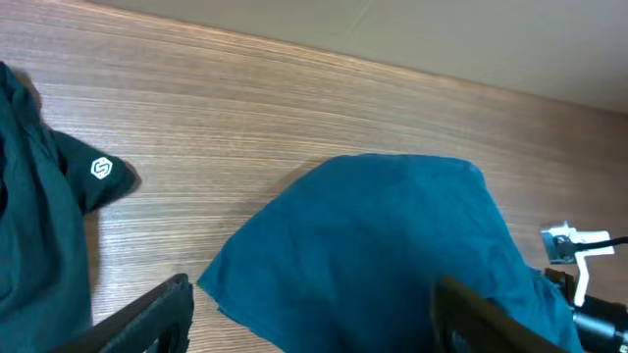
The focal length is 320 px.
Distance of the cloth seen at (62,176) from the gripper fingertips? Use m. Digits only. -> 0.282
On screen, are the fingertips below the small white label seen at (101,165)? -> yes
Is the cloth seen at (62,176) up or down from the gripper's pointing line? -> down
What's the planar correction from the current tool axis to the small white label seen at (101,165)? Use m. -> left by 0.197; down by 0.047
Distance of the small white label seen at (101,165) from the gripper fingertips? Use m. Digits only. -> 0.281
